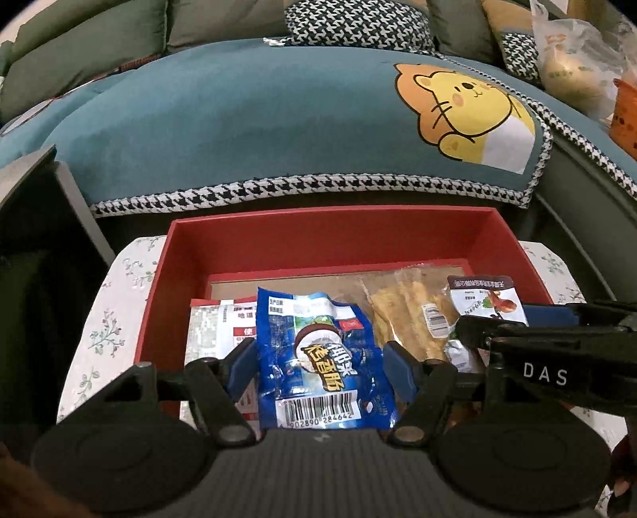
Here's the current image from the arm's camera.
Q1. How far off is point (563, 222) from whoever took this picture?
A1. 365 mm

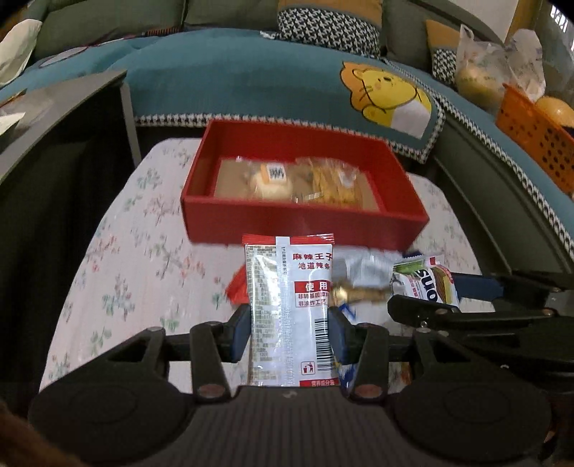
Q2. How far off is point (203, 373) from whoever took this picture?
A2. 68 mm

